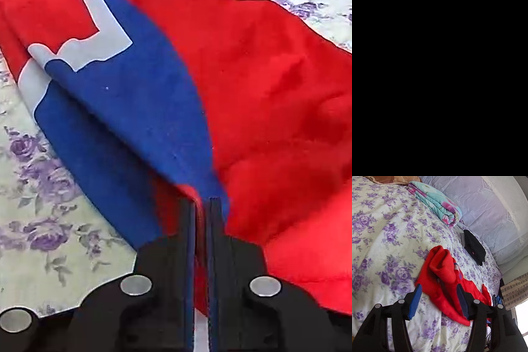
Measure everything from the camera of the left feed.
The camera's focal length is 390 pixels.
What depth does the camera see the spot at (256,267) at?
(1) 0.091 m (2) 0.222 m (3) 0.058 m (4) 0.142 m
1

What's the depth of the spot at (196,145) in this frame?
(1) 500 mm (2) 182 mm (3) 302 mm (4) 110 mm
2

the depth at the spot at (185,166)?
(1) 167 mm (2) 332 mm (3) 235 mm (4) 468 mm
1

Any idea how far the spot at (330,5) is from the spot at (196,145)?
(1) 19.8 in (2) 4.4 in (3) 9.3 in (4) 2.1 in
3

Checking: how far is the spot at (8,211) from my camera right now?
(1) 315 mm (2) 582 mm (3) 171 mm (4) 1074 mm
3

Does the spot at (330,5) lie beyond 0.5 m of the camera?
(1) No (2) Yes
1

